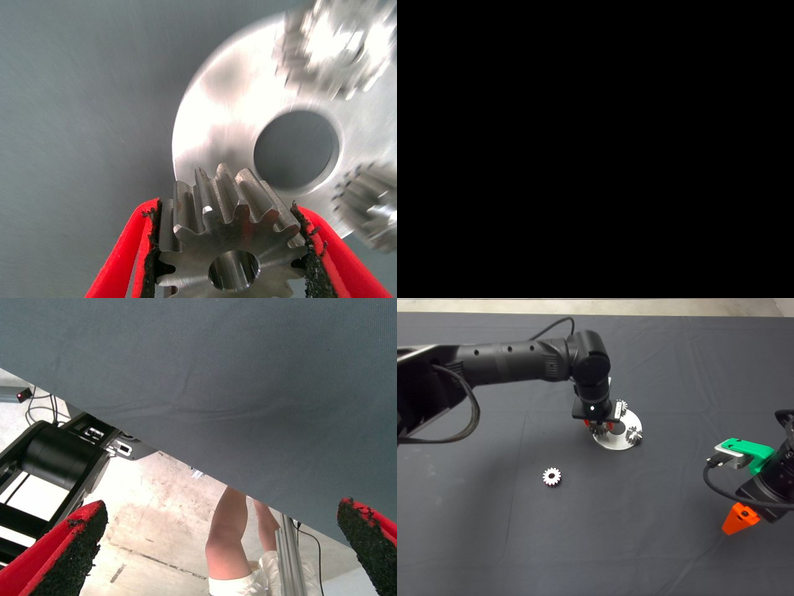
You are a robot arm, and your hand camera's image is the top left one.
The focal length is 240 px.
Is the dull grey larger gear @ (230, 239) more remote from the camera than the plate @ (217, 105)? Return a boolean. False
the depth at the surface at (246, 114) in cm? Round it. 13 centimetres, roughly.
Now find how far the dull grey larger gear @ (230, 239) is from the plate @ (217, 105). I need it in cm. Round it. About 7 centimetres apart.
